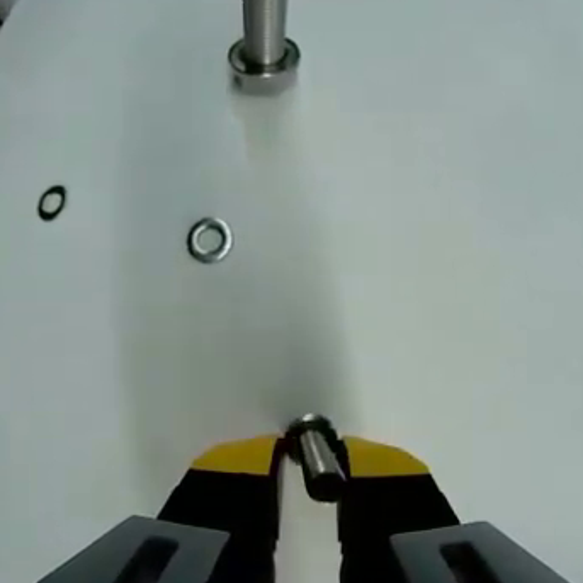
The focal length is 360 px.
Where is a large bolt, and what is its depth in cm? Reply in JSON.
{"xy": [266, 22], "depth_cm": 12.5}
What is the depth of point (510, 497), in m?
0.13
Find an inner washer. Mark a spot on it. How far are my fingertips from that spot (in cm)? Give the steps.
Where the fingertips would meet: at (305, 449), depth ≈ 12.5 cm
Inner washer: at (211, 237), depth ≈ 14.7 cm
Ahead = object depth − fingertip depth = 14.7 − 12.5 = 2.2 cm
Right of the fingertips ≈ -3.8 cm
Down from the fingertips ≈ -8.1 cm
Total distance = √(ahead² + right² + down²) = √(2.2² + (-3.8)² + (-8.1)²) = 9.2 cm
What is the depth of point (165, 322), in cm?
13.8
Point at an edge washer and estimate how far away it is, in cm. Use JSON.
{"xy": [50, 204], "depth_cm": 14.6}
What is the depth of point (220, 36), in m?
0.17
